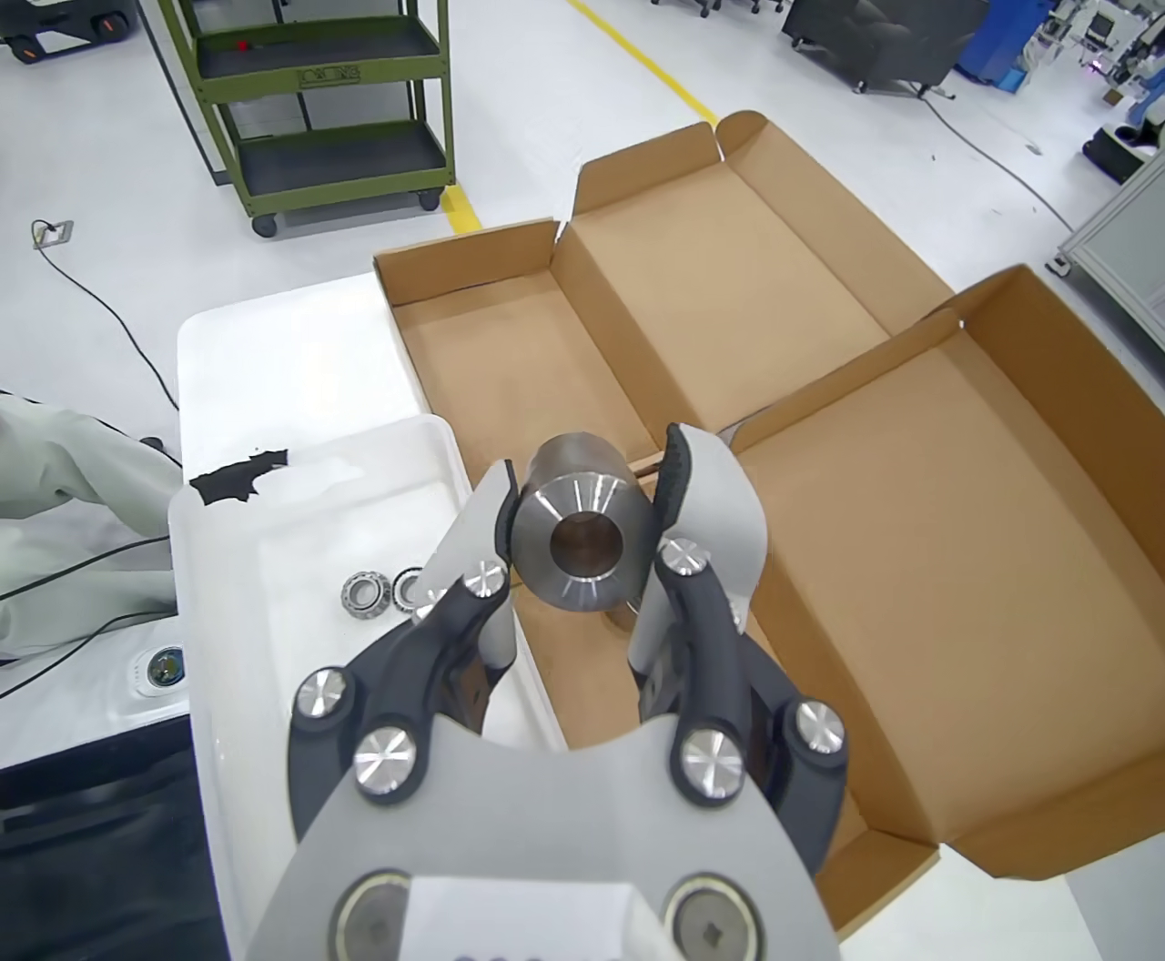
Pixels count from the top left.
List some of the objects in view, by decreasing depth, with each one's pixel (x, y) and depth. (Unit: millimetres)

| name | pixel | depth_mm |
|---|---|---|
| black sofa | [873, 41] | 2102 |
| green utility cart | [270, 176] | 1262 |
| white plastic tray | [259, 580] | 358 |
| metal bearing | [366, 594] | 355 |
| metal bearing | [406, 599] | 351 |
| black tape piece | [236, 481] | 303 |
| brown cardboard box | [960, 494] | 283 |

